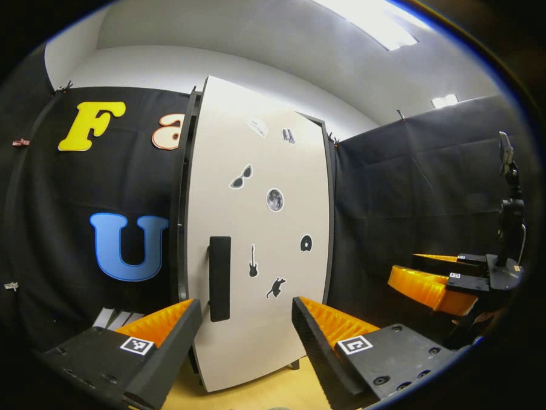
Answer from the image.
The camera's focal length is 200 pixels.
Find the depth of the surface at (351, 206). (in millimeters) About 1221 mm
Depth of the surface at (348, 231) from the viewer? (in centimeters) About 120.2 cm
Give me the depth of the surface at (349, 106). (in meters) About 2.293 m
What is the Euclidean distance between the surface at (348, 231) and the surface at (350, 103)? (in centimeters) About 223.2 cm
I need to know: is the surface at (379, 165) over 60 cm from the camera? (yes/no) Yes
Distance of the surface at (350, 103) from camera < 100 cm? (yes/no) No
